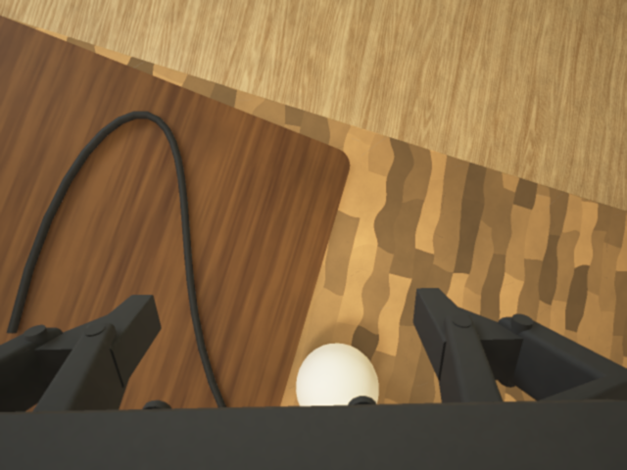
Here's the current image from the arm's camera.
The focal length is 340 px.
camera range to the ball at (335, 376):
251 millimeters
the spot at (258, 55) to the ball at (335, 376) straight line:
1144 millimeters
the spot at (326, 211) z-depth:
317 millimeters
